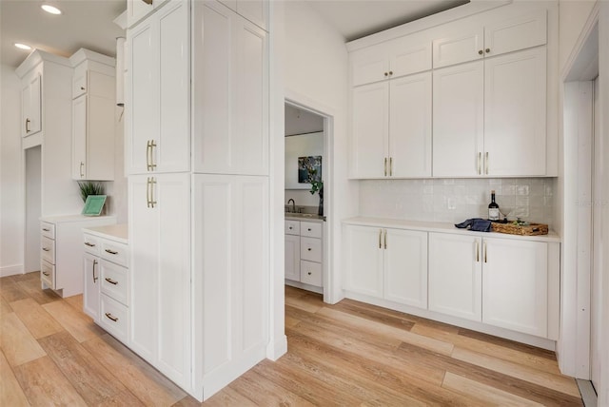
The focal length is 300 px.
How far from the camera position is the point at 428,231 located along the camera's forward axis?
280cm

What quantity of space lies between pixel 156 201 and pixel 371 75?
2.58 m

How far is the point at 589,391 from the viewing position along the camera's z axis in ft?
6.12

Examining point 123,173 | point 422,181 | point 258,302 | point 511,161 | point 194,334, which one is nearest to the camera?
point 194,334

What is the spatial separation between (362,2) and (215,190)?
2.34 metres

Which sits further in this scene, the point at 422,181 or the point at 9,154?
the point at 9,154

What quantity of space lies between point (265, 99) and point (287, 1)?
3.71ft

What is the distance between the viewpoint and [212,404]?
5.71 ft

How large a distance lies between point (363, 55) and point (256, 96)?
1.82m

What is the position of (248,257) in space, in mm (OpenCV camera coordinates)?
(-382, 369, 2035)

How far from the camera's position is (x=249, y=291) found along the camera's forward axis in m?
2.06

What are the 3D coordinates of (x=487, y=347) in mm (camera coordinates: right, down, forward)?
(1478, 1164, 2395)

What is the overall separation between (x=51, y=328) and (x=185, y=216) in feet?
7.11

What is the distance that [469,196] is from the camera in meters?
3.04

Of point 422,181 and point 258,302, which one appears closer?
point 258,302

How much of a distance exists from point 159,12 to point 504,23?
2754mm

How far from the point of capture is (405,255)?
294 centimetres

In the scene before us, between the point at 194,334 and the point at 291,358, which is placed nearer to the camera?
the point at 194,334

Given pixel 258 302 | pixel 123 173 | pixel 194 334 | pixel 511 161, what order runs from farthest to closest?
1. pixel 123 173
2. pixel 511 161
3. pixel 258 302
4. pixel 194 334

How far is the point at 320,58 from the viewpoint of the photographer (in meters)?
2.97

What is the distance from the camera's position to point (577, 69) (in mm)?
1879

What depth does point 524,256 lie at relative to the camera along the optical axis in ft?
7.77

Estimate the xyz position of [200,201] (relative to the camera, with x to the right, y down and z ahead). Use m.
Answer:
(-0.60, -0.01, 1.70)
